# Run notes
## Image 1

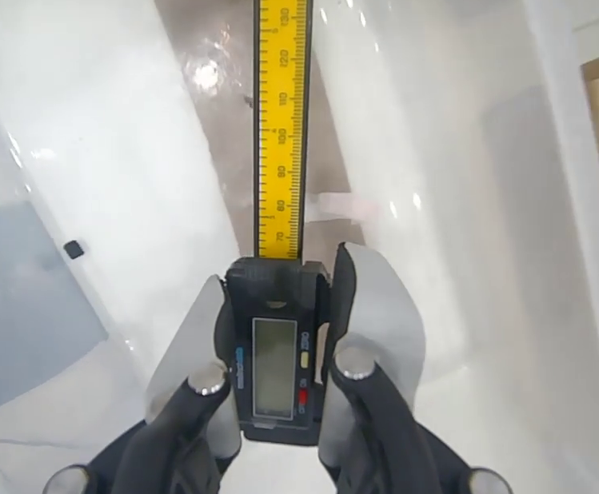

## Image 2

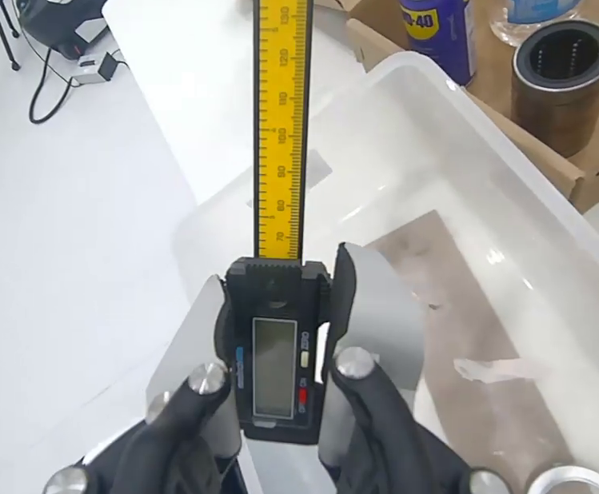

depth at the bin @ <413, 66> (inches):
9
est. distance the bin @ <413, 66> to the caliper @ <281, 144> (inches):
6
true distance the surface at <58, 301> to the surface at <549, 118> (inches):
69
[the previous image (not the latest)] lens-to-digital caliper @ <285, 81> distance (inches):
4
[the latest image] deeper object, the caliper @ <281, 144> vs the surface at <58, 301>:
surface at <58, 301>
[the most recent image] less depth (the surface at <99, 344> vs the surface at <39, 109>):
surface at <99, 344>
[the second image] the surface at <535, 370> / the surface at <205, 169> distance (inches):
14
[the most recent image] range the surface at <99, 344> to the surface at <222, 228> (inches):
52
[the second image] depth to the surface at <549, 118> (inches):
9
